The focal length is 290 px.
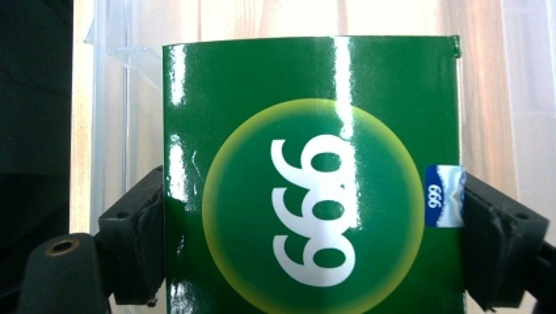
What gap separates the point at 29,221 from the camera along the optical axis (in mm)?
210

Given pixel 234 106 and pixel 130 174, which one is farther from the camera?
pixel 130 174

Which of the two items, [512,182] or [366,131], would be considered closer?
[366,131]

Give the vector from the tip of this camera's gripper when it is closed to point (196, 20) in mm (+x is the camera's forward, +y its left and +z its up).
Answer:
(79, 64, 99)

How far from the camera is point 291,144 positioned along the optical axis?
6.5cm

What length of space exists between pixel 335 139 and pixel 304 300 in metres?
0.038

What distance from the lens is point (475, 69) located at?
0.197 meters

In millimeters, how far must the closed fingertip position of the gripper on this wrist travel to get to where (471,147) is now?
147

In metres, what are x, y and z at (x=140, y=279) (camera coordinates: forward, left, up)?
(0.066, 0.032, -0.029)

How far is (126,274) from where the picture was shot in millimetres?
65

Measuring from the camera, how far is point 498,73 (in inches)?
7.75

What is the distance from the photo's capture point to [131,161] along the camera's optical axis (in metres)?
0.183

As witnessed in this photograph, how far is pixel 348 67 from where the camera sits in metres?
0.063

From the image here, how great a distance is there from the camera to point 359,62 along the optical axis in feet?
0.207

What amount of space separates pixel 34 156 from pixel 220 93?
0.189 meters

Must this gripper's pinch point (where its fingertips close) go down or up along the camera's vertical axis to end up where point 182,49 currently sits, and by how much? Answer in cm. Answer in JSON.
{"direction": "up", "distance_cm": 3.2}

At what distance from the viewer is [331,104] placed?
2.52 inches

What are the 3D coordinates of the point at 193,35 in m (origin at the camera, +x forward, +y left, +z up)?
(0.191, 0.057, 0.081)

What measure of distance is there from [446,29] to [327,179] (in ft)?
0.642

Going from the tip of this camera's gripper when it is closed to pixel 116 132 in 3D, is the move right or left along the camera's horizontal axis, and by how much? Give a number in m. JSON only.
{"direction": "left", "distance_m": 0.113}

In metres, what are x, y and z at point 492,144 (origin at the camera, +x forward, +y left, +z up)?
(0.192, -0.146, 0.008)

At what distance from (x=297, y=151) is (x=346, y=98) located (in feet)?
0.053

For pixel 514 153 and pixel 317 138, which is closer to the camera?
pixel 317 138

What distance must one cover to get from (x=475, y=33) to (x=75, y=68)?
273mm

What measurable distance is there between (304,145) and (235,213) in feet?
0.074
